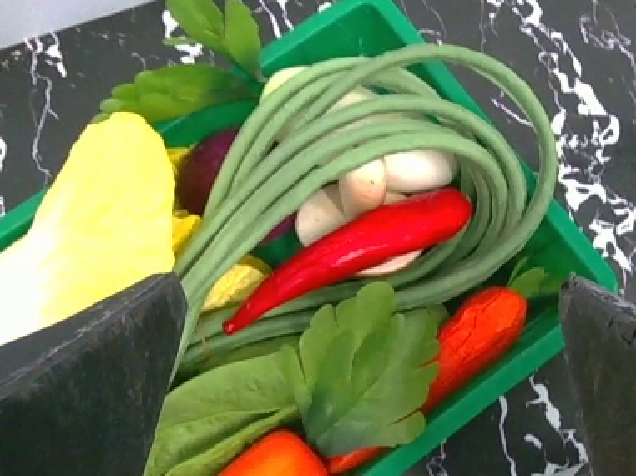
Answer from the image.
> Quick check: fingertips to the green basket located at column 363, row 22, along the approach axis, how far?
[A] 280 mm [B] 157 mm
A
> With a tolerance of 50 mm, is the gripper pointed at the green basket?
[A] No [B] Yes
A
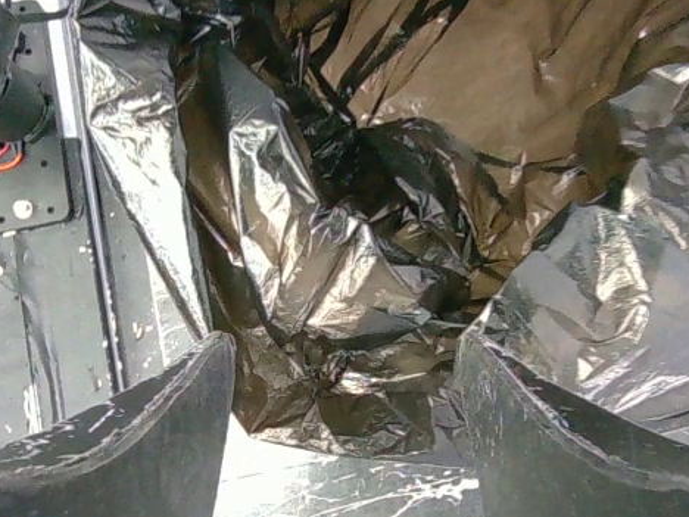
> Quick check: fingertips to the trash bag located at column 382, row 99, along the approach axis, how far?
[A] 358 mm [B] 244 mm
B
